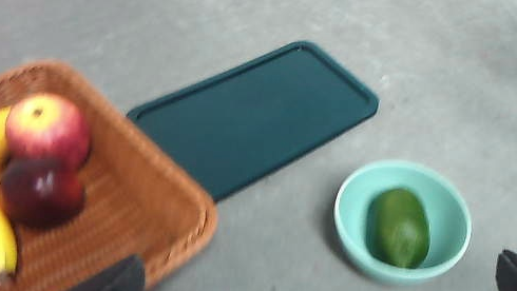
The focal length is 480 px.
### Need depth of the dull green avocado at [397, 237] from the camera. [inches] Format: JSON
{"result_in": 16.8}

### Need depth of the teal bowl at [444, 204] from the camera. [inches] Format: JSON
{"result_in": 18.0}

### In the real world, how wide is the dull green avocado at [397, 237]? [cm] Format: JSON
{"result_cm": 5.6}

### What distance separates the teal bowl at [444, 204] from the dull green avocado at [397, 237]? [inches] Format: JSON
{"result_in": 2.6}

